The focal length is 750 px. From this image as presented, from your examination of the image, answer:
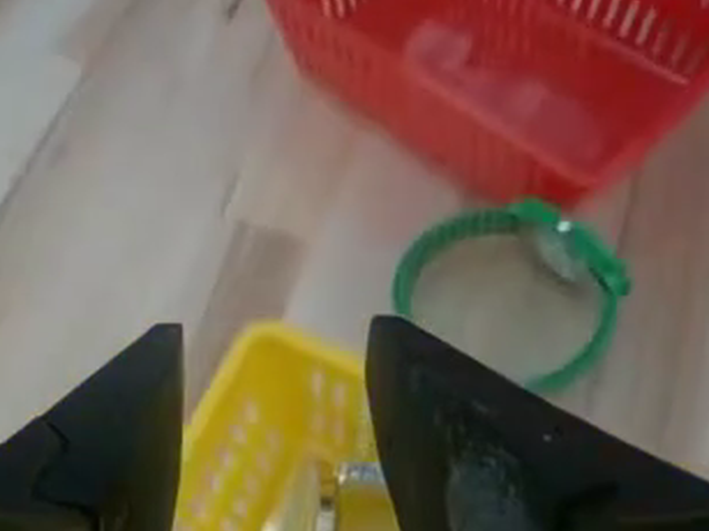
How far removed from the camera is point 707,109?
0.296 m

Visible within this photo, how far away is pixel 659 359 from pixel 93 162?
8.57 inches

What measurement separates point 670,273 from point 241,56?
18.6 cm

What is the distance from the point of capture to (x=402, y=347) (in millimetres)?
98

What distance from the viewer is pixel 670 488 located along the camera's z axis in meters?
0.067

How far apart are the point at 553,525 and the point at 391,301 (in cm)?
19.9

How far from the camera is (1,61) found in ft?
1.076

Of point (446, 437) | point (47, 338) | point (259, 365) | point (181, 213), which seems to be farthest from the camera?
point (181, 213)

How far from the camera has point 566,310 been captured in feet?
0.856

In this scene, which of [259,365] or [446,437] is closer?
[446,437]

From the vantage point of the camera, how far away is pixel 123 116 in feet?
1.014

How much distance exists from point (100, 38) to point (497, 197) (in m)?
0.197

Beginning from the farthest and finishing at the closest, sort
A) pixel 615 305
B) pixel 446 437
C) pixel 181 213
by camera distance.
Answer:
pixel 181 213 → pixel 615 305 → pixel 446 437

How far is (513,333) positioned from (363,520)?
0.079m

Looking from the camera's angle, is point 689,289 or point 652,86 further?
point 652,86

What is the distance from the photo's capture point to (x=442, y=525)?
8.7 cm

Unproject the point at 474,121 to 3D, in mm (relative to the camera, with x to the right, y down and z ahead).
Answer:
(35, -44, 232)

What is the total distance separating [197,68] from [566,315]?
18.0cm

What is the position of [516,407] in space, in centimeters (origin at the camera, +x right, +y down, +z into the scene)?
(1.6, 1.4, 8.2)

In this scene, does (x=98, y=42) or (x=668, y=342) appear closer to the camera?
(x=668, y=342)

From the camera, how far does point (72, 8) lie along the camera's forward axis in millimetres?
342

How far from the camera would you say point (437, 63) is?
308mm

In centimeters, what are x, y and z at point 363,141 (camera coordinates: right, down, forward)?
(0.3, -4.9, 29.6)
